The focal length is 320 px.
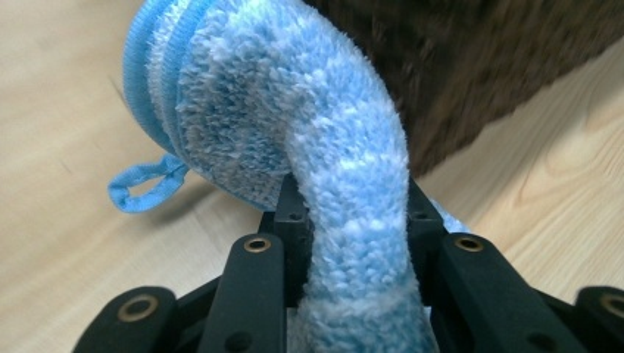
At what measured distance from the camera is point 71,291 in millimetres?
143

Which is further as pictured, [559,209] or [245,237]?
[559,209]

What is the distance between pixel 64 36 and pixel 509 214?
0.961ft

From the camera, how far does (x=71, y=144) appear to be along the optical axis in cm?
17.5

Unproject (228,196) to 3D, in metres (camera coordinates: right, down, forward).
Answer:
(-0.043, 0.010, 0.165)

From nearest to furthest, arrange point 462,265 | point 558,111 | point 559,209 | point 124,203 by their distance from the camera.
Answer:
point 462,265 → point 124,203 → point 559,209 → point 558,111

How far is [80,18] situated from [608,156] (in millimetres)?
345

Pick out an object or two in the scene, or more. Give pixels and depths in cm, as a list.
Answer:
- cloth (295, 111): 7.7 cm

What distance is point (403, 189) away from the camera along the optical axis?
76 mm

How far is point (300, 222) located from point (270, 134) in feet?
0.089

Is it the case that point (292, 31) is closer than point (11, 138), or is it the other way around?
point (292, 31)

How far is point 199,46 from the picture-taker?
0.256 feet

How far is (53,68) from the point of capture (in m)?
0.197

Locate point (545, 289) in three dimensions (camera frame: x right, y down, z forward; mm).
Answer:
(111, 54, 151)

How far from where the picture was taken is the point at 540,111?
0.641 feet

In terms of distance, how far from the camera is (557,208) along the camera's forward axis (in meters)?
0.169

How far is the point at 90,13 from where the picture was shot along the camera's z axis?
0.218 meters

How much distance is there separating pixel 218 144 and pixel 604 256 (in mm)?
191
